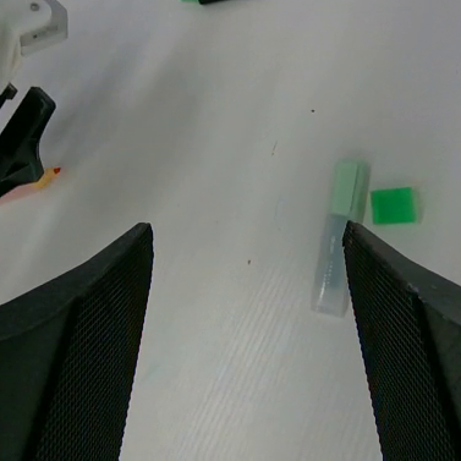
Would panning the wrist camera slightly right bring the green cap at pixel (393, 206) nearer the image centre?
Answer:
Yes
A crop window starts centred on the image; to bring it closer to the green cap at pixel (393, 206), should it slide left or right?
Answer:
Right
